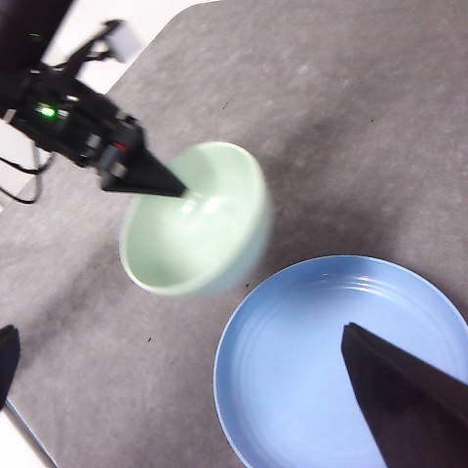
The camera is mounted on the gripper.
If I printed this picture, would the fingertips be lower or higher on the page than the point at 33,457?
The fingertips are higher in the picture.
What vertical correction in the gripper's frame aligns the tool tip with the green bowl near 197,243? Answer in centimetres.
For the arm to point straight at the green bowl near 197,243, its up/down shift in the tool frame is 9.0 cm down.
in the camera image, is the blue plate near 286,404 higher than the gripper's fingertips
No.
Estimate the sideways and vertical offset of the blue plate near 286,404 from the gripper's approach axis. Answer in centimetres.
To line the gripper up with the blue plate near 286,404 in its own frame, it should move 8.6 cm to the right and 18.9 cm down.
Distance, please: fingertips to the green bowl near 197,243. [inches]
From the end effector fingertips to the green bowl near 197,243 it is 11.8 in.
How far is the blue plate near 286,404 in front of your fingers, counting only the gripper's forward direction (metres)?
Along the gripper's pointing direction, the blue plate near 286,404 lies ahead of the fingertips by 0.181 m.
